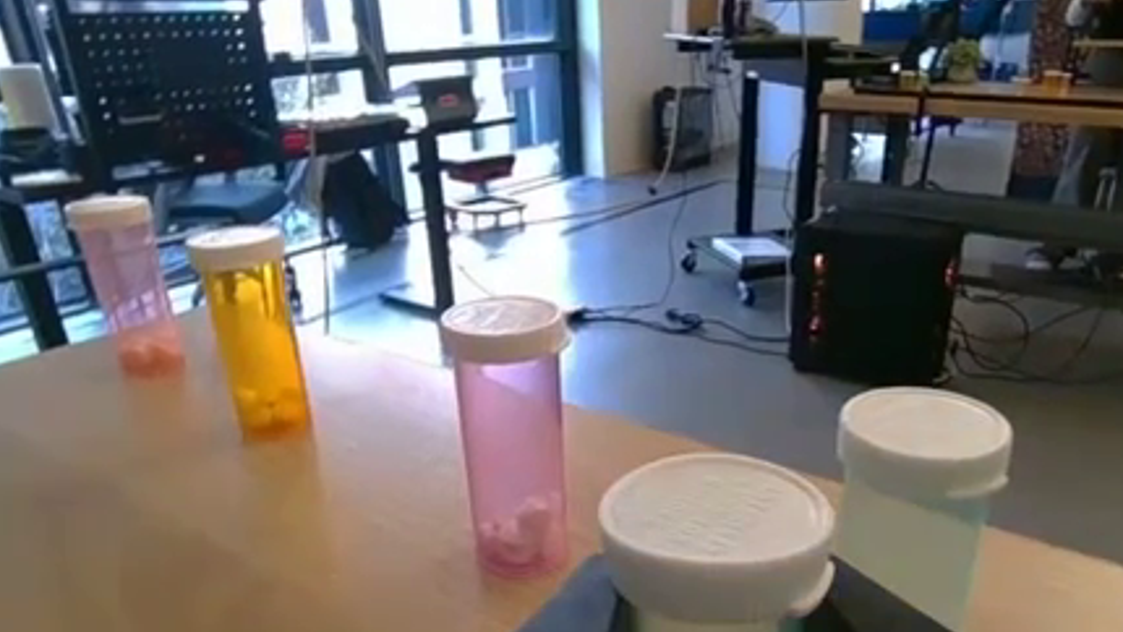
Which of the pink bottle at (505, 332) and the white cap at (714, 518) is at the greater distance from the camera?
the pink bottle
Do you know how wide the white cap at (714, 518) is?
about 2.4 centimeters
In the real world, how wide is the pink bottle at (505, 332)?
about 2.2 centimeters
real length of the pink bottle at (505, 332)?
about 6.6 centimeters
